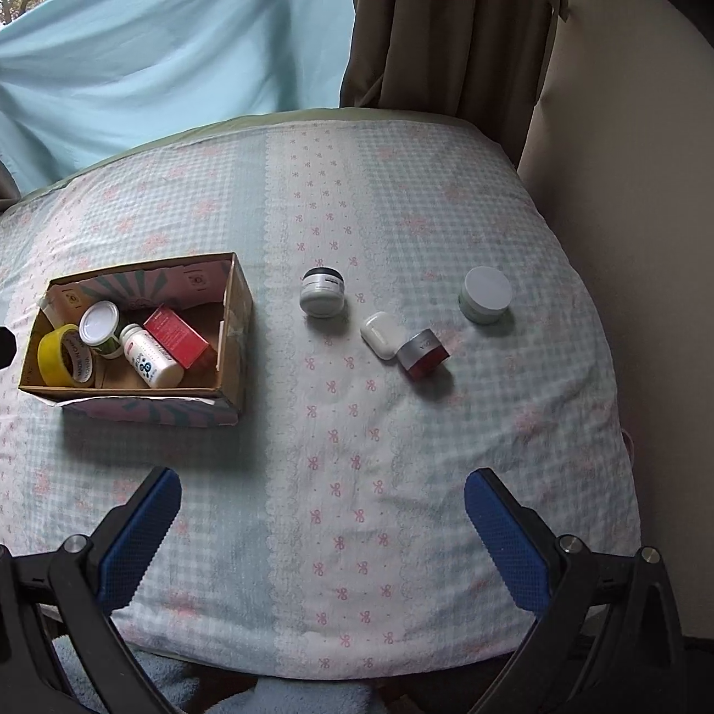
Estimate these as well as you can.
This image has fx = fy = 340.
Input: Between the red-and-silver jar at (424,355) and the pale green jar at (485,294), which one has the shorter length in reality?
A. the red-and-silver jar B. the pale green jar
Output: A. the red-and-silver jar
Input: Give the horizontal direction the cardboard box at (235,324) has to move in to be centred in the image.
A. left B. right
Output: B. right
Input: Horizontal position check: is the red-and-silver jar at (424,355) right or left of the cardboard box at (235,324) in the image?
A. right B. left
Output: A. right
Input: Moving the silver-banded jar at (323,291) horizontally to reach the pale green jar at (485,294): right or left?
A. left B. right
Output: B. right
